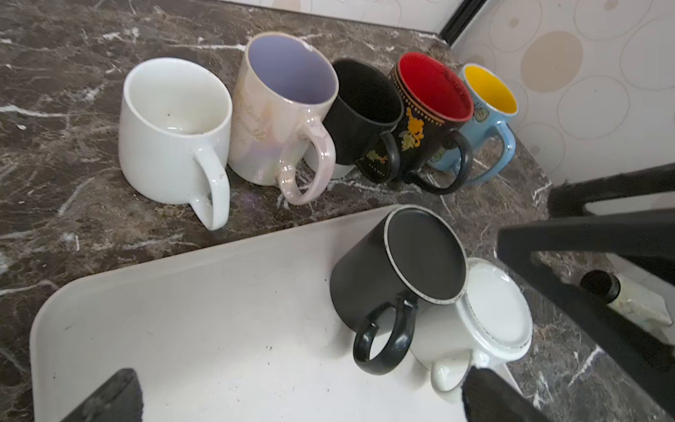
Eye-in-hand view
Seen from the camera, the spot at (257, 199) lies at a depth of 34.2 centimeters.
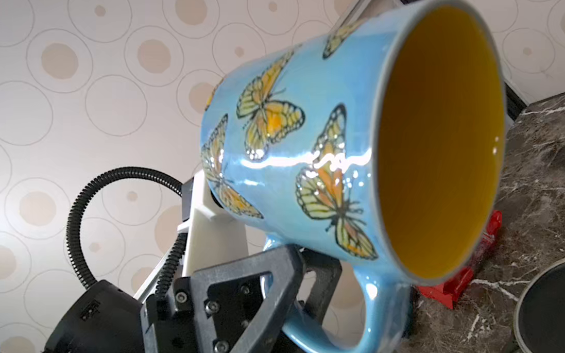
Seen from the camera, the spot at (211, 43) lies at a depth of 74.2 centimeters.
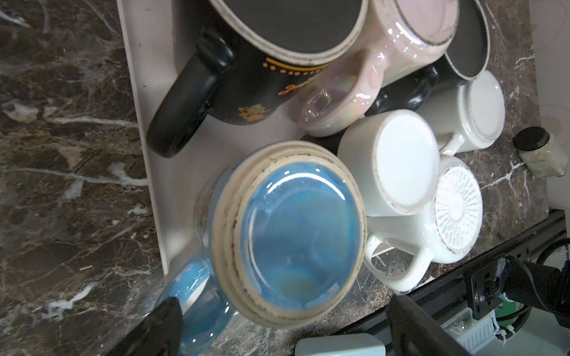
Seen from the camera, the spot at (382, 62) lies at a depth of 15.2 centimeters.
